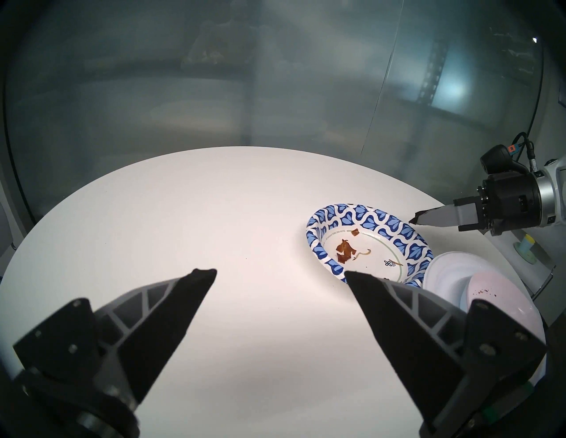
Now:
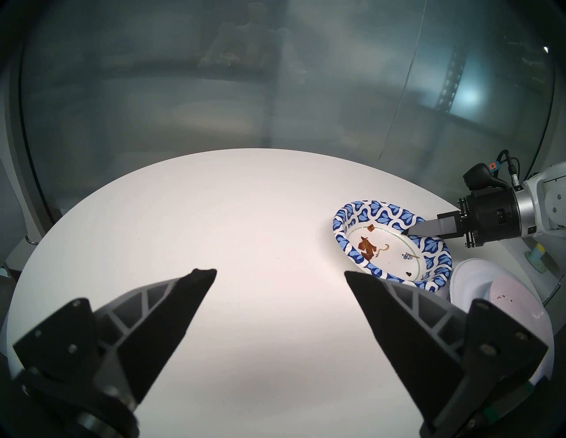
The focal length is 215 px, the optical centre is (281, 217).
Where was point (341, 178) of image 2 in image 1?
[323, 175]
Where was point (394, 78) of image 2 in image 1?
[376, 72]
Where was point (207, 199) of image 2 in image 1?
[186, 200]
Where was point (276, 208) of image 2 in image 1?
[255, 206]
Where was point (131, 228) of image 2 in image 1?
[110, 231]
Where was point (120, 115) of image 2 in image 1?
[101, 117]
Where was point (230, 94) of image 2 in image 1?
[210, 92]
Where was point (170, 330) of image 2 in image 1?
on the gripper
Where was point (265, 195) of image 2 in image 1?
[245, 193]
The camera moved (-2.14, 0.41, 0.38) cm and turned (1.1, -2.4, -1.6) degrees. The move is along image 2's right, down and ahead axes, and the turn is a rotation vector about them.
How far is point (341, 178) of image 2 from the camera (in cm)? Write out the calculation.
Match in image 1: (323, 175)
Lens distortion: small
Without the rotation = (323, 175) rotated by (-1.1, 2.4, 1.6) degrees = (333, 180)
Disparity in x = 333 - 341 = -8 px, too small to triangulate
Depth ≈ 55.4 cm
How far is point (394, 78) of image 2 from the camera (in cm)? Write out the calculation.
Match in image 1: (376, 72)
Lens distortion: too large to triangulate
Depth ≈ 66.4 cm
